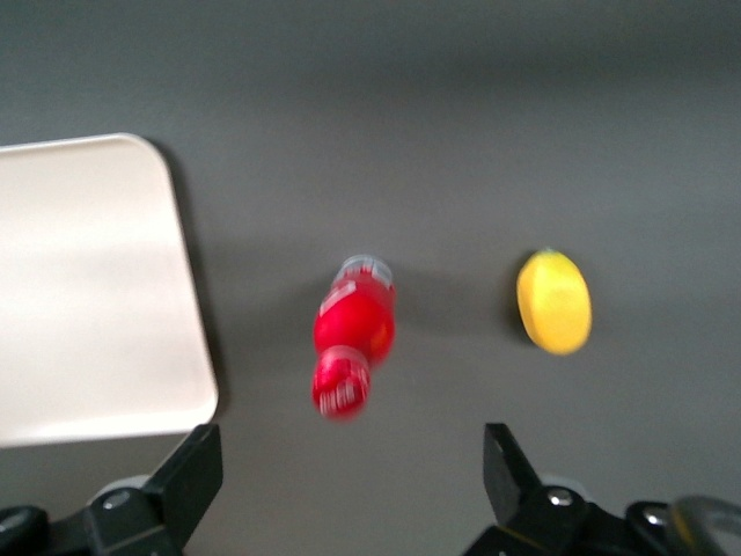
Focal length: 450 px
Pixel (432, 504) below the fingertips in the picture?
yes

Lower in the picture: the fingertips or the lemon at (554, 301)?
the fingertips

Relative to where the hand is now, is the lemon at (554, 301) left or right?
right

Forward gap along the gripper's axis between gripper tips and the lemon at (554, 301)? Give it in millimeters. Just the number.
183

